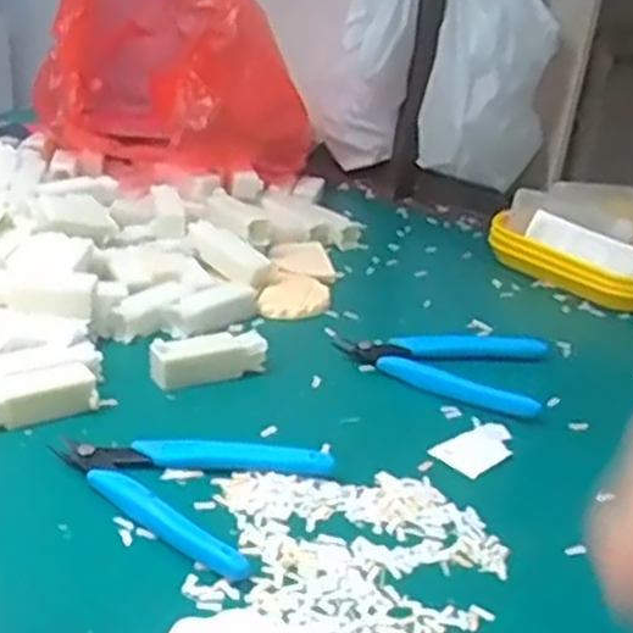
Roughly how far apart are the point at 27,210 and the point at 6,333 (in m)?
0.117

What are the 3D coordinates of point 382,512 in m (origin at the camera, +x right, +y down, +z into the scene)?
(0.028, 0.085, 0.377)

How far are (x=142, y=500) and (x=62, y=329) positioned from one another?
15.6 centimetres

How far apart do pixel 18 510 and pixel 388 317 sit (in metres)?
0.286

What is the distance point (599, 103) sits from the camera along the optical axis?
44.42 inches

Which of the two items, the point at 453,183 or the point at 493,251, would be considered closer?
the point at 493,251

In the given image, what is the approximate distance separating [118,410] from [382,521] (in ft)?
0.505

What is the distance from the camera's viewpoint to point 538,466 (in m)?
0.426

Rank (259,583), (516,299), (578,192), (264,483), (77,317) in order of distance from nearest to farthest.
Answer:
(259,583) → (264,483) → (77,317) → (516,299) → (578,192)

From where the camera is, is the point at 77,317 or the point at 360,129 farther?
the point at 360,129

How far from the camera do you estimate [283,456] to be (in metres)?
0.396

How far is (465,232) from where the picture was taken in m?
0.749

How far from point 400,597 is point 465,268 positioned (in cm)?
37.7

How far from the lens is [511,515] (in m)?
0.381

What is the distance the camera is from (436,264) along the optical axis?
0.674 meters

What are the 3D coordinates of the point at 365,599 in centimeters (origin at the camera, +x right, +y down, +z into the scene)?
(1.8, 10.7, 32.5)

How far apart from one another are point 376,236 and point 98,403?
333mm

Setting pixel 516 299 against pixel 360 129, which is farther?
pixel 360 129

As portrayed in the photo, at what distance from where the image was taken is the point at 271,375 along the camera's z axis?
0.491 metres

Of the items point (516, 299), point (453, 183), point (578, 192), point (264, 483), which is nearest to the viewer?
point (264, 483)

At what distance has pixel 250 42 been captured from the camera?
72.1 cm

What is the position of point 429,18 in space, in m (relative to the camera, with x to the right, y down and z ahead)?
(0.089, -0.236, 0.758)

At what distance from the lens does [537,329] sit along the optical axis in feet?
1.923
